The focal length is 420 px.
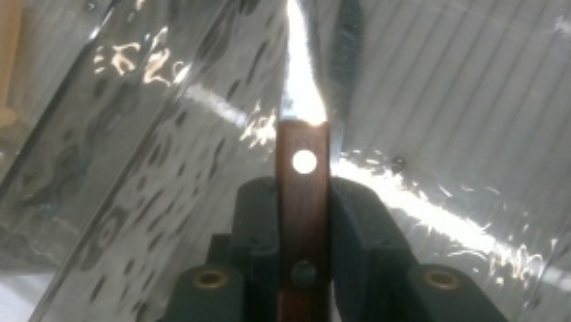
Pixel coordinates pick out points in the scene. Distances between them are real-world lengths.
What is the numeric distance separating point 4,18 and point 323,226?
8.90 inches

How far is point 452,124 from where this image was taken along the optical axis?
0.657 ft

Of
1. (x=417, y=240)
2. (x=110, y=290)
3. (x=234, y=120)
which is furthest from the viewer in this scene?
(x=234, y=120)

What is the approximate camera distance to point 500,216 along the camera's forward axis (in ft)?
0.62

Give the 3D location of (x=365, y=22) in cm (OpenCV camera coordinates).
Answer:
(4.0, -6.9, 21.6)

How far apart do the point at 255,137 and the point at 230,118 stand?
17mm

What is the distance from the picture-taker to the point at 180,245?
0.656ft

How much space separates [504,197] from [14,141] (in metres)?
0.25

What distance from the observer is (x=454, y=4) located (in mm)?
214

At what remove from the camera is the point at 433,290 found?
63 millimetres

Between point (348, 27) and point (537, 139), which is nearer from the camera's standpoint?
point (537, 139)

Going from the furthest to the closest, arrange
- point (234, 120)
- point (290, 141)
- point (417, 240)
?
point (234, 120) > point (417, 240) > point (290, 141)

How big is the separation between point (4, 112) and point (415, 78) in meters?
0.21

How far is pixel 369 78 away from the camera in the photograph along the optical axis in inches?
8.22

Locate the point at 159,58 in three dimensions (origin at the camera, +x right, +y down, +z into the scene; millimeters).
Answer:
(-55, -44, 182)

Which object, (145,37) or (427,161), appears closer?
(145,37)

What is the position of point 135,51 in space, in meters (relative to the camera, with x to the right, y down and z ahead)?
(-0.059, -0.043, 0.165)

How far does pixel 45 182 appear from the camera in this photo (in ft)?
0.49

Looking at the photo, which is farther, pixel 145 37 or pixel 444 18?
pixel 444 18

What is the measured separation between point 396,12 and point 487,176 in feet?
0.30

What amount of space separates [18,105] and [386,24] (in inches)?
7.80

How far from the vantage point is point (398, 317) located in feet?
0.23

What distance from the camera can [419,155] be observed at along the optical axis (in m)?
0.20
